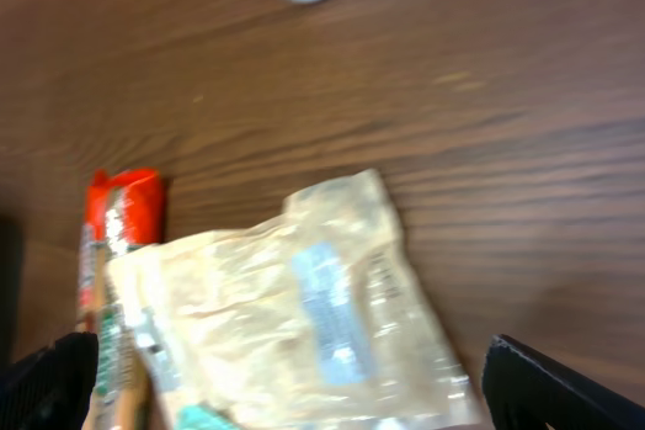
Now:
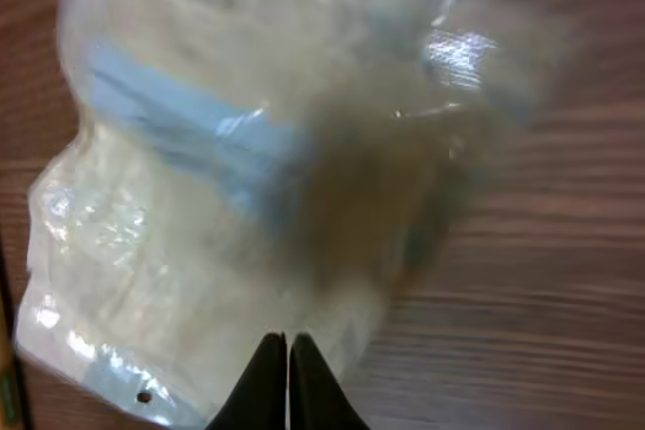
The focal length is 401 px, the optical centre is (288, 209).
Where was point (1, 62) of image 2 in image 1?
[187, 212]
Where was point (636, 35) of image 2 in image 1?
[602, 309]
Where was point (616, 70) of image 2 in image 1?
[584, 331]
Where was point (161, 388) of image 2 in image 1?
out of view
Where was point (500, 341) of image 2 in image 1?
out of view
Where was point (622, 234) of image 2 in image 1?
out of view
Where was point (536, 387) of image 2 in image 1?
out of view
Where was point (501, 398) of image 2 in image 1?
out of view
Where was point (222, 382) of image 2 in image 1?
out of view
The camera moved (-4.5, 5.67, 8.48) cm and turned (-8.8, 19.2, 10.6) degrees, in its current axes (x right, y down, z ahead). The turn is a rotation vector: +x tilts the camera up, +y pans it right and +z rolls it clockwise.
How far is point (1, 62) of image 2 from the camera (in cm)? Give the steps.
Match in image 1: (187, 212)
Lens distortion: small
Corrected for the turn = (187, 212) rotated by (8.8, -19.2, -10.6) degrees = (20, 181)
Parallax in y = 181 - 62 = 119 px
Pixels from centre = 181 - 209 = -28 px
Depth = (focal length * move down - pixels from centre * move ahead) / parallax = (401 * 5.67 - (-28) * 8.48) / 119 = (2273.67 - (-237.44)) / 119 = 2511.11 / 119 = 21.1 cm
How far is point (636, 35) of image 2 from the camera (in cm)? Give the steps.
Match in image 1: (602, 309)
Lens distortion: small
Corrected for the turn = (602, 309) rotated by (8.8, -19.2, -10.6) degrees = (428, 197)
Parallax in x = 428 - 636 = -208 px
Pixels from centre = 428 - 288 = 140 px
Depth = (focal length * move right - pixels from centre * move ahead) / parallax = (401 * (-4.5) - 140 * 8.48) / (-208) = (-1804.5 - 1187.2) / (-208) = -2991.7 / (-208) = 14.4 cm
